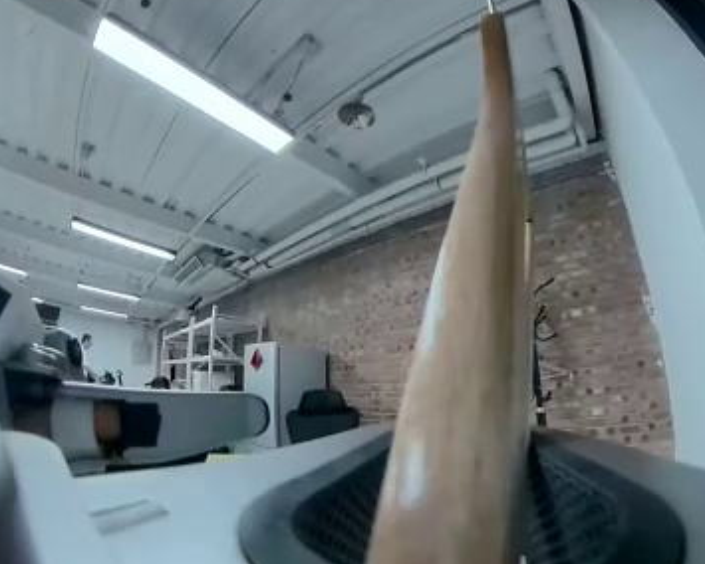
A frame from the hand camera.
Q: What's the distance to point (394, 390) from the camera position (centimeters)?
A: approx. 221 centimeters
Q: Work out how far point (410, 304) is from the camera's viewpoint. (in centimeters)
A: approx. 225 centimeters
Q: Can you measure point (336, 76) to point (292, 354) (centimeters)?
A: approx. 203 centimeters
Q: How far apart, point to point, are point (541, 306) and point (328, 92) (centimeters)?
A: approx. 184 centimeters
